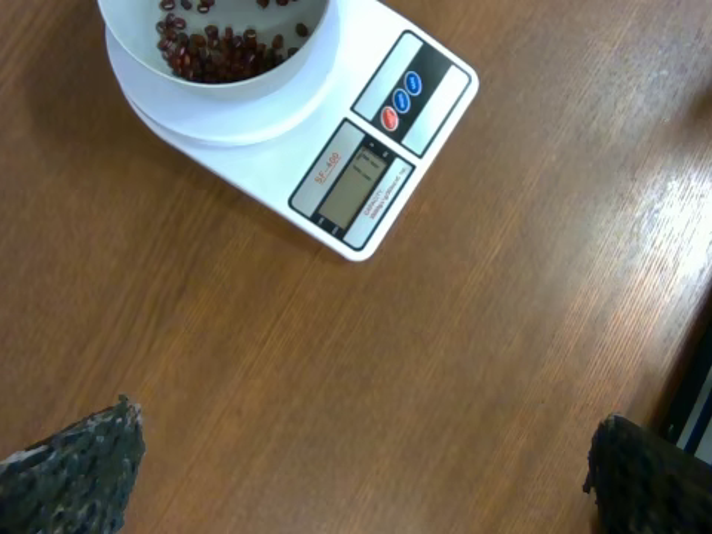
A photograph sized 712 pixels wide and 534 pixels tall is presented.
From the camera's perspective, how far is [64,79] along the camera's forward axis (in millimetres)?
331

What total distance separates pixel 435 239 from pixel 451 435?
0.129 metres

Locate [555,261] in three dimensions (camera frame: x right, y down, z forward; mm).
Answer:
(137, -4, 324)

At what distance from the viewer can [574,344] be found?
0.319m

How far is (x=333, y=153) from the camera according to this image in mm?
306

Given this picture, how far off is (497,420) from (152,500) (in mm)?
225

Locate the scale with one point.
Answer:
(377, 149)

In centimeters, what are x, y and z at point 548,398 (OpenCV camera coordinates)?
(12.8, 8.7, 31.5)

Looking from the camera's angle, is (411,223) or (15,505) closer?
(15,505)

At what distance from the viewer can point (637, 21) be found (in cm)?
34.3

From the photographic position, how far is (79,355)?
312mm

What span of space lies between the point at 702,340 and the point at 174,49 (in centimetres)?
38.9

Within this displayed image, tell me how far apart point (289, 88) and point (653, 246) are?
267 millimetres

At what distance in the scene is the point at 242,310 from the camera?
12.46 inches

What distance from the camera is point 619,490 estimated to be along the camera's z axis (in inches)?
3.46

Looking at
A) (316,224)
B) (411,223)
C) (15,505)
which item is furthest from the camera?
(411,223)

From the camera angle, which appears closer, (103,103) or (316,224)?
(316,224)

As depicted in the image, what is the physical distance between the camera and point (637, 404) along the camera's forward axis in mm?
316
